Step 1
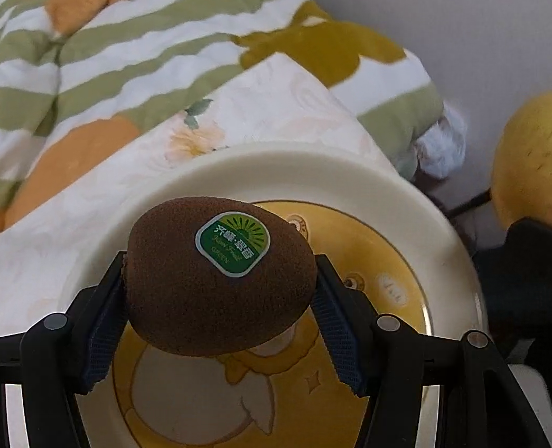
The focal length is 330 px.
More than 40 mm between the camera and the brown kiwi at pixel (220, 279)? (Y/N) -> Y
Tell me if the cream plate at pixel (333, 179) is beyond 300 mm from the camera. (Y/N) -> N
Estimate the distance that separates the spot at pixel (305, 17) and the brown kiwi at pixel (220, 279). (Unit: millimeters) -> 486 mm
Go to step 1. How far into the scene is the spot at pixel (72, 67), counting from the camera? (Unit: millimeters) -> 401 mm
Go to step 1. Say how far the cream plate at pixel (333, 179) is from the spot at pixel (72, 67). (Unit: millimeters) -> 482 mm
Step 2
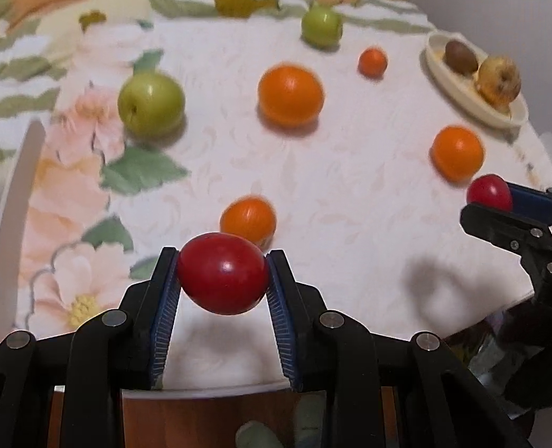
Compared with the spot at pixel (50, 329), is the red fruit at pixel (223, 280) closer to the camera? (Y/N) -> Y
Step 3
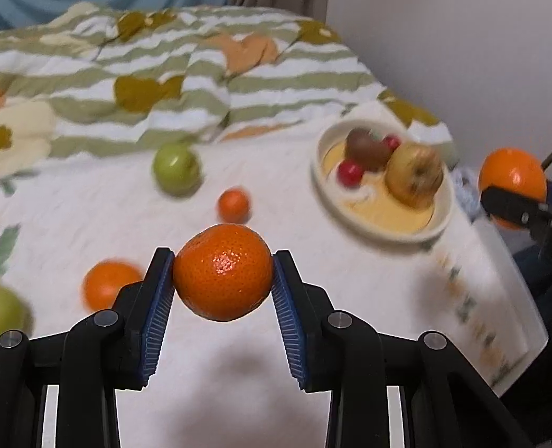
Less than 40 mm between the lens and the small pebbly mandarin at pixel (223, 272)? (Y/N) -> N
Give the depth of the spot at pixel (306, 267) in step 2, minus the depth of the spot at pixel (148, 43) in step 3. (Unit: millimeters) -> -621 mm
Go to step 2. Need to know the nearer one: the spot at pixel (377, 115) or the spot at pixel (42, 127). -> The spot at pixel (42, 127)
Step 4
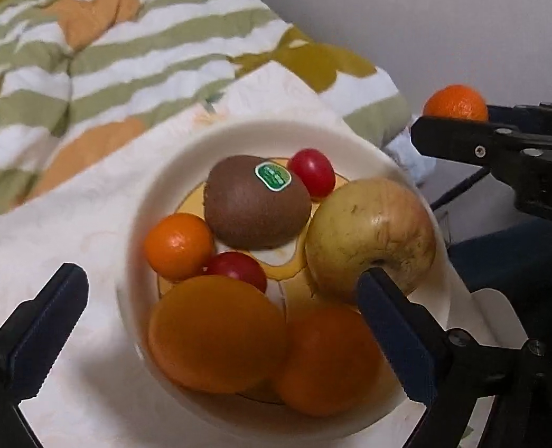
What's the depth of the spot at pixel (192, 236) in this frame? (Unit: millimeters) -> 157 mm
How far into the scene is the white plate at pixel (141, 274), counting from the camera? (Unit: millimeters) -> 158 mm
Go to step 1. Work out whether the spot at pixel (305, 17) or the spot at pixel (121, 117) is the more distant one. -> The spot at pixel (305, 17)
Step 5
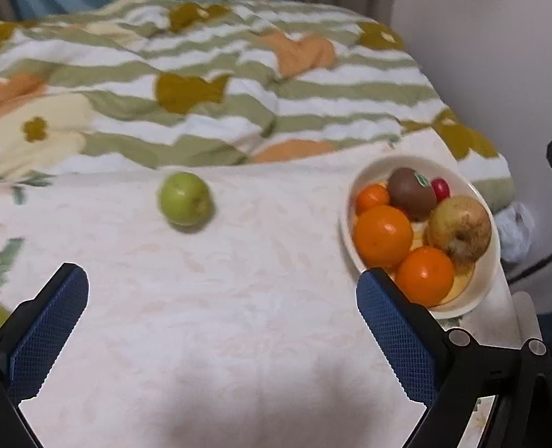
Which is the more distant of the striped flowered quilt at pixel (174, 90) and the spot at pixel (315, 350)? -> The striped flowered quilt at pixel (174, 90)
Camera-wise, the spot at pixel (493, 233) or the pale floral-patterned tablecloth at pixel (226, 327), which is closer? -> The pale floral-patterned tablecloth at pixel (226, 327)
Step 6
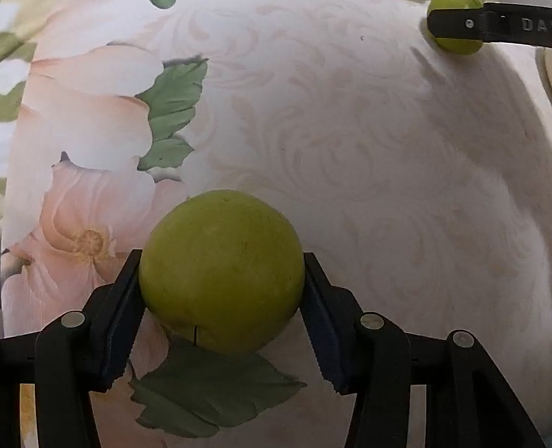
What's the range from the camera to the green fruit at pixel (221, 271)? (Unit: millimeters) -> 86 mm
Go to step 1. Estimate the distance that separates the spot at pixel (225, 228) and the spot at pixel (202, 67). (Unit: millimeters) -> 344 mm
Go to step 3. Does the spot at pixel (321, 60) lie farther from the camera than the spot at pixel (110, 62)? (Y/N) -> Y
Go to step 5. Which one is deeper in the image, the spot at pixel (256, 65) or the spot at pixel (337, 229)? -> The spot at pixel (256, 65)
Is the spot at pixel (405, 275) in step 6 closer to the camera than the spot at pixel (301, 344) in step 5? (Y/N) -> Y
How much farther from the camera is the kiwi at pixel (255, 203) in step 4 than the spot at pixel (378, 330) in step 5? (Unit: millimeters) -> 66 mm
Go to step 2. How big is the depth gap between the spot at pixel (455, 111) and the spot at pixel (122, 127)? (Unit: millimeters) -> 117 mm
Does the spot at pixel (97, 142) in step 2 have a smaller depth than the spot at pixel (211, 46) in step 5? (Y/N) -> Y
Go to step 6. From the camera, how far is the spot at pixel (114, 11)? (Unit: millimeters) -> 151 mm
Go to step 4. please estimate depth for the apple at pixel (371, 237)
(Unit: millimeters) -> 146 mm
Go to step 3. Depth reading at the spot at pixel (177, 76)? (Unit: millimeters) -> 749 mm
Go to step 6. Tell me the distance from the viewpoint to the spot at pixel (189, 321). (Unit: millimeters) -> 85 mm
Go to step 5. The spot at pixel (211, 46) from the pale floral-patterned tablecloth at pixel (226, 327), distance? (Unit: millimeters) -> 816 mm
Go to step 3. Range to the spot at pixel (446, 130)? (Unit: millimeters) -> 673 mm
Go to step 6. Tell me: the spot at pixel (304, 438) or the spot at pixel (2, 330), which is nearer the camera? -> The spot at pixel (2, 330)
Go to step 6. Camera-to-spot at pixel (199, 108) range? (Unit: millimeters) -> 147 mm
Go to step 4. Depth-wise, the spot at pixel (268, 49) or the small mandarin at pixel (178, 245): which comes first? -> The small mandarin at pixel (178, 245)
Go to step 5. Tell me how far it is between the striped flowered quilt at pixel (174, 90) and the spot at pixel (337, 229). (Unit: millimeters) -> 516 mm
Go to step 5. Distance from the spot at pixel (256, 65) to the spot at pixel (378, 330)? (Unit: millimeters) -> 725 mm
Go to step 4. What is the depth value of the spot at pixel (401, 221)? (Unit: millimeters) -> 146 mm
